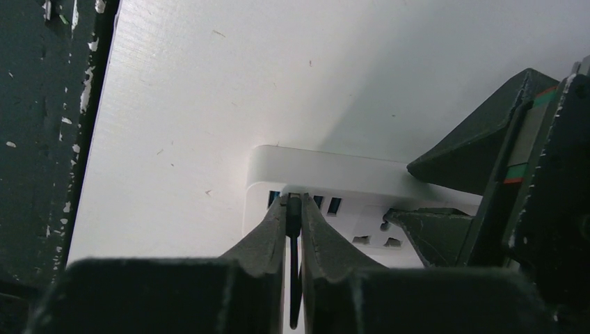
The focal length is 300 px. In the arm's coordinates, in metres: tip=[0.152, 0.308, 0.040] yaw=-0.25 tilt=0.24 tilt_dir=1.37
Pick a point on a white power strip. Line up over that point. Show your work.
White power strip: pixel (373, 186)
Where the gripper would land: (295, 163)
Offset right in the image ≈ 0.041 m
Offset up in the image ≈ 0.001 m
Image right, in the arm's axes = (cos(yaw), sin(yaw)) = (cos(-0.25), sin(-0.25)) = (0.969, -0.247)
Image up, in the arm's axes = (-sin(yaw), cos(yaw)) = (0.247, 0.969)
Move = offset right × image right + offset up × image up = 0.041 × (0.969, -0.247) + 0.001 × (0.247, 0.969) = (0.040, -0.009) m
Goal = tip + move = (0.152, 0.308) + (0.040, -0.009) = (0.192, 0.299) m
Distance to move = √(0.040² + (-0.009)²) = 0.041 m
Lined up before moving (within 0.02 m)? 0.041 ≥ 0.02, so no
